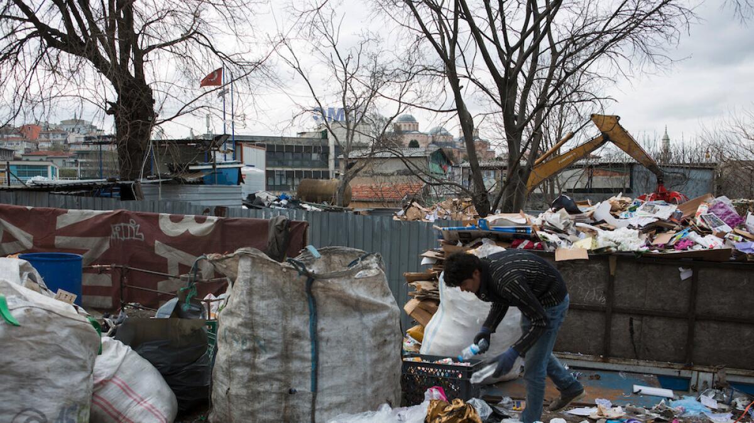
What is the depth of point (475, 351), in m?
3.896
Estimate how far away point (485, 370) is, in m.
3.650
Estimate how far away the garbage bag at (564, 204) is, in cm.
685.9
